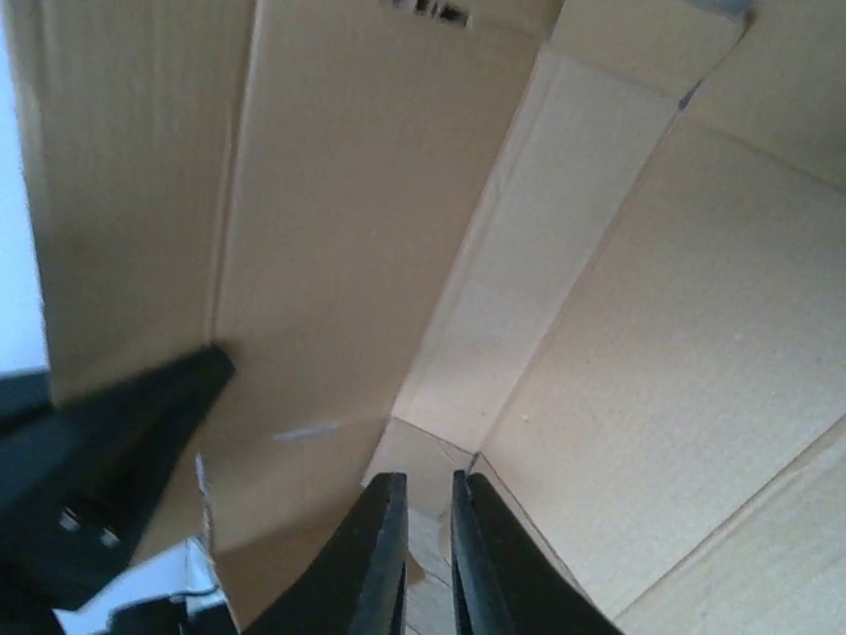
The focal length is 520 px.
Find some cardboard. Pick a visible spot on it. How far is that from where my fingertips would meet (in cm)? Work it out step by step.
Where the fingertips would meet: pixel (429, 503), depth ≈ 9.5 cm
Cardboard: pixel (689, 371), depth ≈ 17.9 cm
Forward = object depth - fingertip depth = 17.9 - 9.5 = 8.4 cm
Right of the fingertips ≈ 9.2 cm
Down from the fingertips ≈ -1.6 cm
Distance = √(forward² + right² + down²) = √(8.4² + 9.2² + (-1.6)²) = 12.6 cm
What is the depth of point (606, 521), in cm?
20.4
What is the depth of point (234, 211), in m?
0.146
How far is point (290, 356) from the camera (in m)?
0.203
